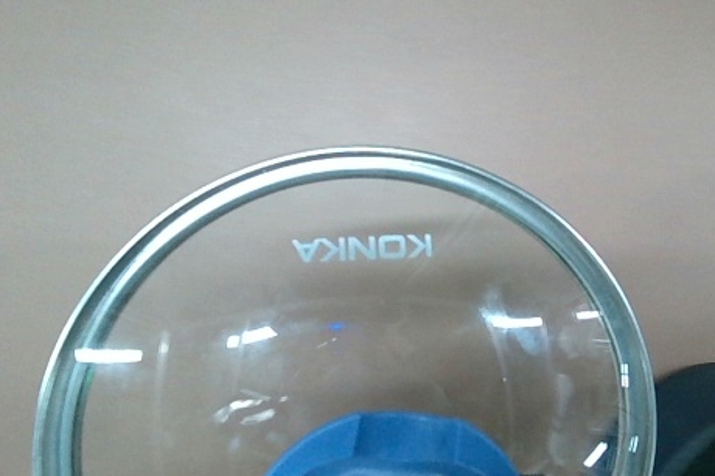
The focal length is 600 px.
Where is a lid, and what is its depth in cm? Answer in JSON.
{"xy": [325, 285], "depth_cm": 31.9}
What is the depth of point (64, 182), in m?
0.321
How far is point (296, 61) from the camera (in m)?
0.324
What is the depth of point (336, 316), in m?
0.315
